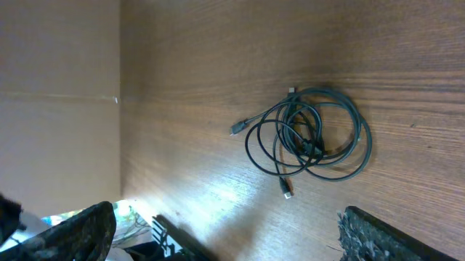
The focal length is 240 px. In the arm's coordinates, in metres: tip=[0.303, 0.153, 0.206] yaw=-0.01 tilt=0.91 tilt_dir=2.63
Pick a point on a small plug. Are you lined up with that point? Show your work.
Small plug: at (283, 182)
Spot straight below the gripper: (390, 160)
Offset right in the image ≈ -0.130 m
Offset up in the image ≈ -0.047 m
Image right, in the arm's axes = (cos(yaw), sin(yaw)) = (cos(-0.01), sin(-0.01)) = (1.000, -0.010)
Image up, in the arm's axes = (-sin(yaw), cos(yaw)) = (0.010, 1.000)
Move = offset right × image right + offset up × image up = -0.130 × (1.000, -0.010) + (-0.047) × (0.010, 1.000) = (-0.130, -0.046) m
New position = tip + move = (0.303, 0.153) + (-0.130, -0.046) = (0.173, 0.107) m
Length of the move = √((-0.130)² + (-0.046)²) = 0.138 m
Lined up (within 0.02 m)? 0.138 ≥ 0.02, so no
